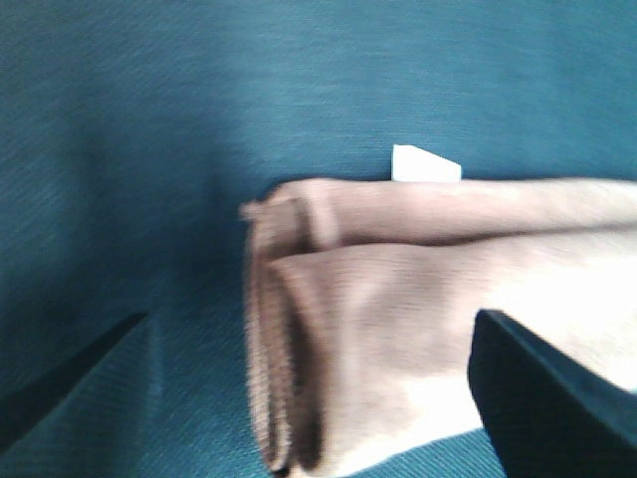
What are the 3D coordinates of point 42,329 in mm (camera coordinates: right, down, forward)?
(-75, 30, 135)

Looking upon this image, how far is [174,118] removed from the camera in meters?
0.150

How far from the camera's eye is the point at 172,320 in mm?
149

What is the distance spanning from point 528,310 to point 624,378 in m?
0.069

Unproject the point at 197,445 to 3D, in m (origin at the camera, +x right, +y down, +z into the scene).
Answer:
(-0.036, 0.069, 0.149)

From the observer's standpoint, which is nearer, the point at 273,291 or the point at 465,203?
the point at 273,291

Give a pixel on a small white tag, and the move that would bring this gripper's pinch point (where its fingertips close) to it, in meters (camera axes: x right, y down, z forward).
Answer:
[426, 164], offset (0.043, -0.052, 0.070)

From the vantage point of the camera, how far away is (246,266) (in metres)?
0.160

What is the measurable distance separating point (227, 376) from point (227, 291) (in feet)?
0.087

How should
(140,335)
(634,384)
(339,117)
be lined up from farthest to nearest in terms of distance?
(634,384), (339,117), (140,335)

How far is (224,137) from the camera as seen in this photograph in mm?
156

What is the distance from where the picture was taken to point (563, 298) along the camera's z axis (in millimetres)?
209

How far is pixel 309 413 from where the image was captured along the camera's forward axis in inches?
6.22

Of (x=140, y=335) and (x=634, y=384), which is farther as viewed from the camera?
(x=634, y=384)

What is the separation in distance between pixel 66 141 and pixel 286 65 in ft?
0.239

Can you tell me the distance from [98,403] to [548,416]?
79mm

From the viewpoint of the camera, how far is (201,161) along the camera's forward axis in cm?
15.3

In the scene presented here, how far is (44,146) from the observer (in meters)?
0.135
